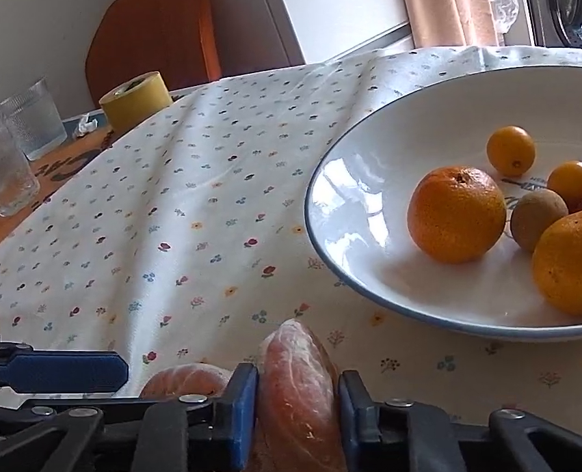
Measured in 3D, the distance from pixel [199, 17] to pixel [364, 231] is 96.1 cm.
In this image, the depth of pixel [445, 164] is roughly 26.6 cm.
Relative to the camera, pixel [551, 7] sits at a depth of 138.8 cm.
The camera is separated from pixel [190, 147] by 42.0 cm.
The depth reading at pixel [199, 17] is 103.0 cm.
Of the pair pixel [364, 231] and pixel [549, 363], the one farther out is pixel [364, 231].
